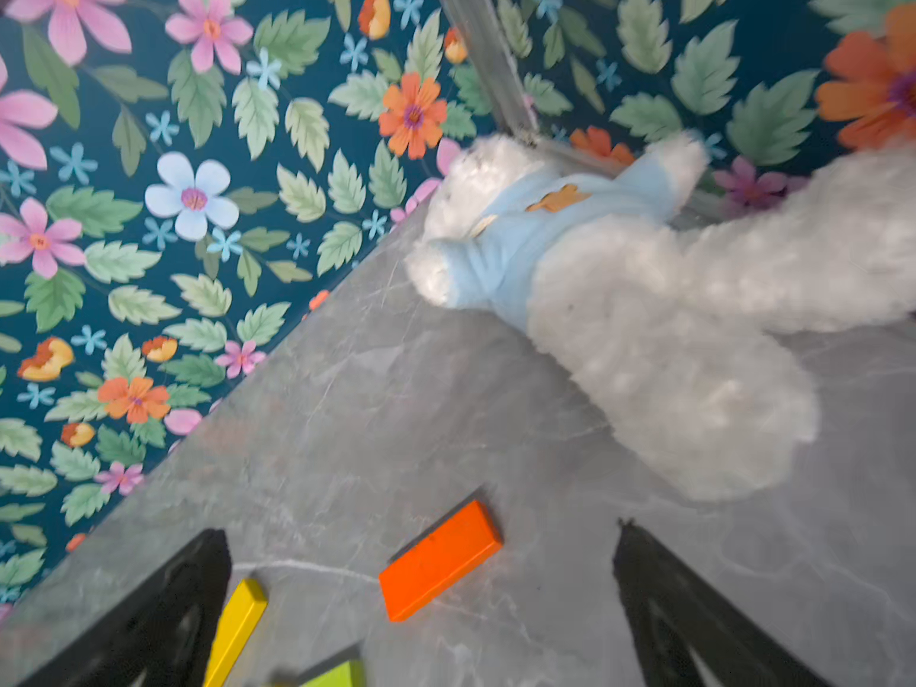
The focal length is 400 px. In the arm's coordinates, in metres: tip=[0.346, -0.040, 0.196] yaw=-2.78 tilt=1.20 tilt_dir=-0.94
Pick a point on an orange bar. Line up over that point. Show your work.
Orange bar: at (462, 542)
Spot straight below the gripper: (602, 608)
Offset right in the picture ~ -0.075 m
Offset up in the picture ~ 0.035 m
Picture right, in the arm's axes = (cos(yaw), sin(yaw)) = (cos(-2.78), sin(-2.78)) = (-0.935, -0.354)
Picture up, in the arm's axes = (-sin(yaw), cos(yaw)) = (0.354, -0.935)
Move = offset right * picture right + offset up * picture up = -0.075 * (-0.935, -0.354) + 0.035 * (0.354, -0.935) = (0.083, -0.006) m
Goal = tip + move = (0.346, -0.040) + (0.083, -0.006) = (0.429, -0.046) m
Distance to move = sqrt(0.083**2 + (-0.006)**2) = 0.083 m
Lined up already (within 0.02 m)? 0.083 >= 0.02, so no
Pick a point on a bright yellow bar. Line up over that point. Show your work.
Bright yellow bar: at (245, 609)
Spot straight below the gripper: (602, 608)
Offset right in the picture ~ -0.278 m
Offset up in the picture ~ 0.006 m
Picture right, in the arm's axes = (cos(yaw), sin(yaw)) = (cos(-2.78), sin(-2.78)) = (-0.935, -0.354)
Picture up, in the arm's axes = (-sin(yaw), cos(yaw)) = (0.354, -0.935)
Move = offset right * picture right + offset up * picture up = -0.278 * (-0.935, -0.354) + 0.006 * (0.354, -0.935) = (0.262, 0.093) m
Goal = tip + move = (0.346, -0.040) + (0.262, 0.093) = (0.608, 0.053) m
Distance to move = sqrt(0.262**2 + 0.093**2) = 0.278 m
Lined up already (within 0.02 m)? 0.278 >= 0.02, so no
